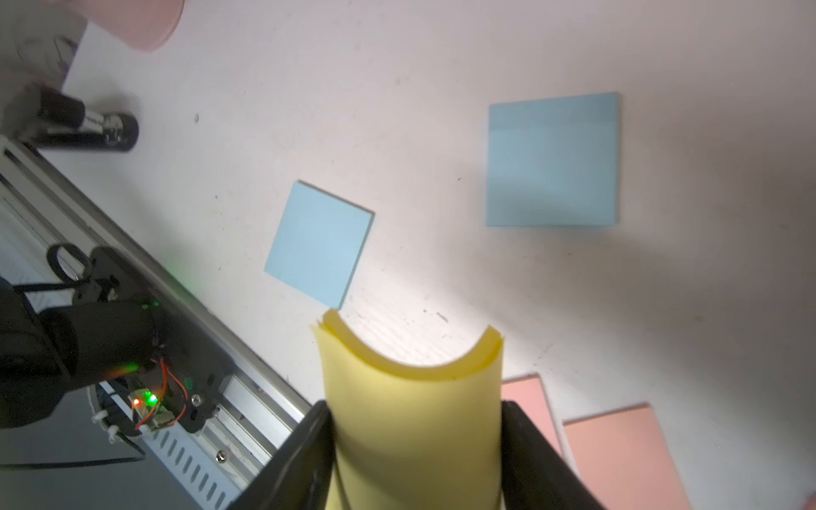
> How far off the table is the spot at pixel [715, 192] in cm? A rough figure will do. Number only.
0
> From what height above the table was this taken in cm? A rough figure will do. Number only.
21
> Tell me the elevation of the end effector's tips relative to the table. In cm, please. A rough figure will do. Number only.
11
